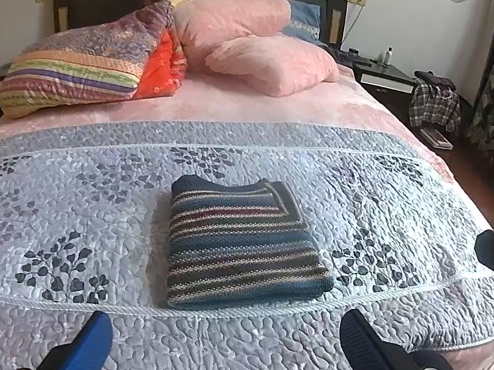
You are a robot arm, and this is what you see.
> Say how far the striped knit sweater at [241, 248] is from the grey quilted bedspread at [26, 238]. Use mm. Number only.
433
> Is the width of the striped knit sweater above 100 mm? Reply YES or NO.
YES
